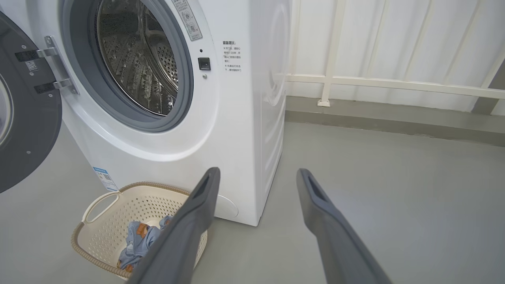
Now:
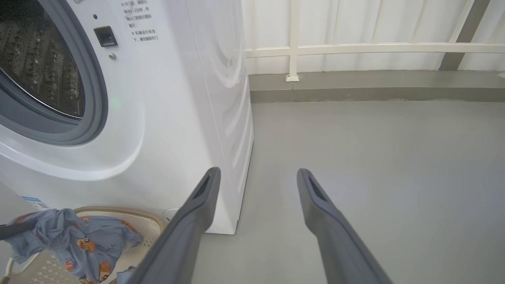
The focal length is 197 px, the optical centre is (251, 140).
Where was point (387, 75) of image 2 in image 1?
[417, 111]
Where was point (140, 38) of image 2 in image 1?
[229, 69]
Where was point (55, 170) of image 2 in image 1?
[130, 150]
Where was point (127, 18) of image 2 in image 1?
[224, 56]
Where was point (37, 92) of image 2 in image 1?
[127, 89]
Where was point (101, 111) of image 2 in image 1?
[183, 111]
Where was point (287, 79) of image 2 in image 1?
[318, 103]
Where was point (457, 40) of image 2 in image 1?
[490, 86]
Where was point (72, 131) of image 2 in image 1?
[156, 122]
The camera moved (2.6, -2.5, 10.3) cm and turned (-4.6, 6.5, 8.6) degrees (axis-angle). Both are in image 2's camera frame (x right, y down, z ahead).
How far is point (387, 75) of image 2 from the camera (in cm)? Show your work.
Match in image 1: (417, 111)
Lens distortion: small
With the camera's turn undone = (417, 111) rotated by (4.6, -6.5, -8.6) degrees = (378, 76)
Parallax in x = 378 - 387 = -9 px, too small to triangulate
Estimated depth ≈ 103.6 cm
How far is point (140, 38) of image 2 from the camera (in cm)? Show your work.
Match in image 1: (229, 69)
Lens distortion: small
With the camera's turn undone = (229, 69) rotated by (4.6, -6.5, -8.6) degrees = (193, 55)
Parallax in x = 193 - 140 = 53 px
Pixels from centre = 193 - 251 = -58 px
Depth = (focal length * move right - pixels from centre * move ahead) / parallax = (197 * 2.6 - (-58) * 10.3) / 53 = (512.2 - (-597.4)) / 53 = 1109.6 / 53 = 20.9 cm
